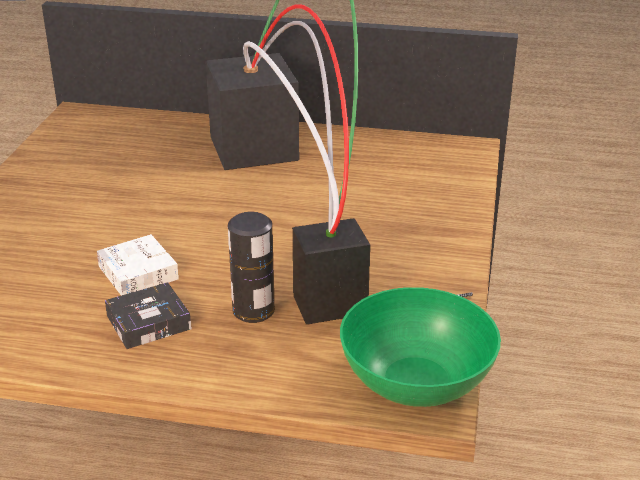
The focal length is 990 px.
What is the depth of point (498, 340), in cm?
108.7
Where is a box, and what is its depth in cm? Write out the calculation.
Location: (137, 265)
Endpoints: (105, 274), (169, 255)
Apparent size = √((169 − 105)² + (274 − 255)²) = 67 px
True size ≈ 8.7 cm
Distance from the camera = focal length × true size / apparent size = 990 × 8.7 / 67 = 128.6 cm
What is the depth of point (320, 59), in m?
1.340
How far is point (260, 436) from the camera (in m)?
1.940
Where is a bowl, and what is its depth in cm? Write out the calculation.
Location: (419, 345)
Endpoints: (342, 347), (499, 347)
Apparent size = 499 − 342 = 157 px
True size ≈ 17.4 cm
Distance from the camera = focal length × true size / apparent size = 990 × 17.4 / 157 = 109.7 cm
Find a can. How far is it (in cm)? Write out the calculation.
Location: (251, 266)
Endpoints: (249, 212), (253, 322)
Apparent size = √((253 − 249)² + (322 − 212)²) = 110 px
True size ≈ 13.9 cm
Distance from the camera = focal length × true size / apparent size = 990 × 13.9 / 110 = 125.1 cm
